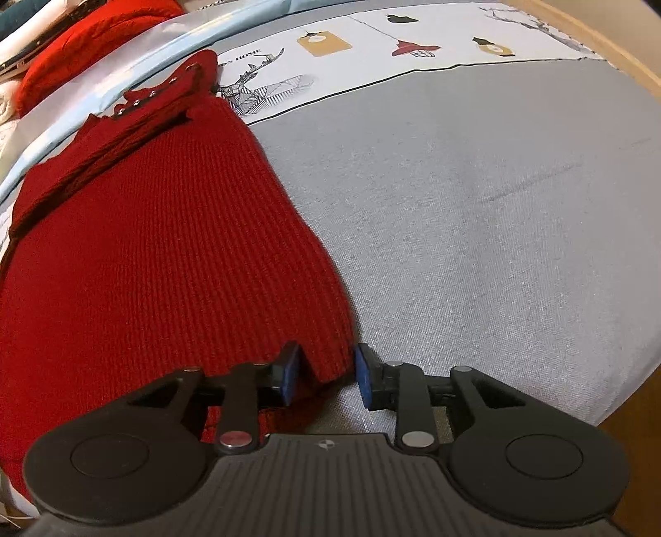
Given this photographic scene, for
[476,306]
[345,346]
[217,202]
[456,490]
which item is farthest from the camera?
[217,202]

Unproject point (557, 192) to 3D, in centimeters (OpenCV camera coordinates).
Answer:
(18.2, -6.6, 18.8)

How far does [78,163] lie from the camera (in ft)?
1.020

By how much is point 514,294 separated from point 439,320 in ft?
0.171

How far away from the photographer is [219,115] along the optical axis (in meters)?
0.290

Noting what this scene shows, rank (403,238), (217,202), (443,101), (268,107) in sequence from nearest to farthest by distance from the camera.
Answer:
(403,238) → (217,202) → (443,101) → (268,107)

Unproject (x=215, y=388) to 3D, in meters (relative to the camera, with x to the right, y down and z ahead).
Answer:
(-0.033, 0.033, 0.083)

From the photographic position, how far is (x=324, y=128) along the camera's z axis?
26.5 centimetres

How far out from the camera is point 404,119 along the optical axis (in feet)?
0.827

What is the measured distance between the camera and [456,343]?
15.6cm

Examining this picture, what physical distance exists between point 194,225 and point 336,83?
0.776 feet

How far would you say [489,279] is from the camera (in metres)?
0.169

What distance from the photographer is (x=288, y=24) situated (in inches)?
18.34

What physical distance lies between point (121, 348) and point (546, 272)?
0.278 metres

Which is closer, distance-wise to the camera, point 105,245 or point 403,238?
point 403,238

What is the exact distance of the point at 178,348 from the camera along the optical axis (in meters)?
0.157

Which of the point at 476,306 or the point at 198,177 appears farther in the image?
the point at 198,177

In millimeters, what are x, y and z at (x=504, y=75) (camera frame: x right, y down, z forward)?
(220, -249, 275)

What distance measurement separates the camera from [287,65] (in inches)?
14.00

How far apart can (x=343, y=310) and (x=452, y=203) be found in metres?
0.114

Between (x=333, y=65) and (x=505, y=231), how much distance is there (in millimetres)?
306

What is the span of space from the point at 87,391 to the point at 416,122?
34.1 cm

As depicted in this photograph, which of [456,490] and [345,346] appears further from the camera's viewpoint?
[345,346]
